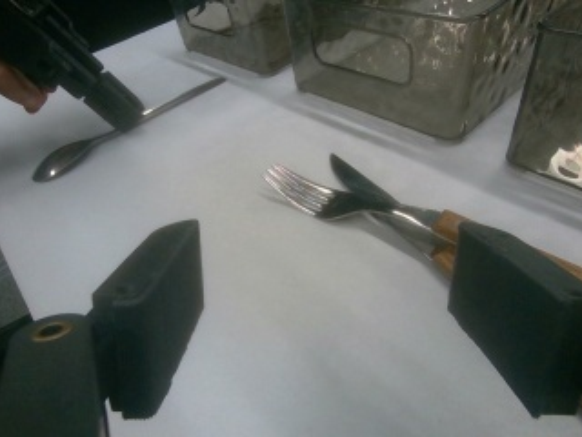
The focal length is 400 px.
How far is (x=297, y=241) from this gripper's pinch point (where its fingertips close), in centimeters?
10.1

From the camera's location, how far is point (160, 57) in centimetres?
44.0

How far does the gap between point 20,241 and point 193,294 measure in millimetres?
218

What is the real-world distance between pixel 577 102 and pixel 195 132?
0.246 meters

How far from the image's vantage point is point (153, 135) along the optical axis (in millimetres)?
317

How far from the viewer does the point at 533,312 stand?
0.073m

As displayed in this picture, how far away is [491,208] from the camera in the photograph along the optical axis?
20.8 cm

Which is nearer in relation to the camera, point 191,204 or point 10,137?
point 191,204

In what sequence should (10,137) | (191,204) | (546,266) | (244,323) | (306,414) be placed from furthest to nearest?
(10,137) > (191,204) > (244,323) > (306,414) > (546,266)

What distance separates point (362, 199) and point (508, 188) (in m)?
0.080

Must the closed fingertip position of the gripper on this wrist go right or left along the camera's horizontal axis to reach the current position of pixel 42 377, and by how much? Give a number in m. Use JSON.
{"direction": "left", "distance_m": 0.041}

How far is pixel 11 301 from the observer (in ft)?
3.618

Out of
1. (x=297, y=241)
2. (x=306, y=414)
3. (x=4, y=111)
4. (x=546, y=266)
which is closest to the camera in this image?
(x=546, y=266)

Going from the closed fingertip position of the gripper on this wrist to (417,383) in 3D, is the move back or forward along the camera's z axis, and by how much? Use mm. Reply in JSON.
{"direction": "forward", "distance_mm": 39}

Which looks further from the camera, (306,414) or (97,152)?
(97,152)

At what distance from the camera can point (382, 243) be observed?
8.00 inches

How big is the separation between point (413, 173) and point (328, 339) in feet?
0.390

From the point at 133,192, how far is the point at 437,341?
209 millimetres

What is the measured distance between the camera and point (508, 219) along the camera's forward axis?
201 mm

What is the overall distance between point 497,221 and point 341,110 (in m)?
0.147

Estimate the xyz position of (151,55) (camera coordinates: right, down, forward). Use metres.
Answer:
(-0.159, -0.187, 0.451)

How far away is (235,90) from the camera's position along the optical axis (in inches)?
13.94

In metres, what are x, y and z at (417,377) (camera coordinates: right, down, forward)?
(0.049, 0.062, 0.153)

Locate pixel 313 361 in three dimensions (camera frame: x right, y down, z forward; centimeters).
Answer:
(0.9, 5.9, 16.4)

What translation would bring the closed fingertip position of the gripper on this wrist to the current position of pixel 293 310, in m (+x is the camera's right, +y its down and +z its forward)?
(-0.007, 0.036, 0.070)

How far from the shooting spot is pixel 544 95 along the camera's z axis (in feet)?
0.619

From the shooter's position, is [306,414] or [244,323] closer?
[306,414]
